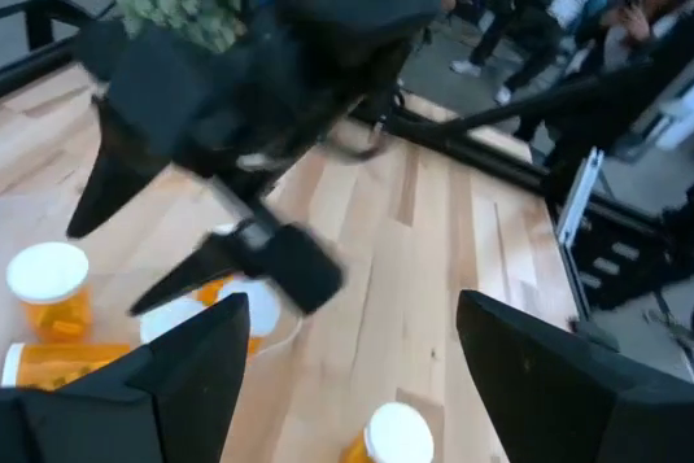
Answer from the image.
[request] Is the pill bottle near (47, 273) to your left, gripper-wise?
A: Yes
B: No
[reply] A
[request] How far must the jaws travel forward to reach the level of the pill bottle near (47, 273)?
A: 0.09m
B: 0.14m
C: 0.04m
D: 0.06m
[reply] B
[request] gap between jaw tips and the white cap near (398, 435)?
A: 0.20m
B: 0.10m
C: 0.05m
D: 0.02m
[reply] A
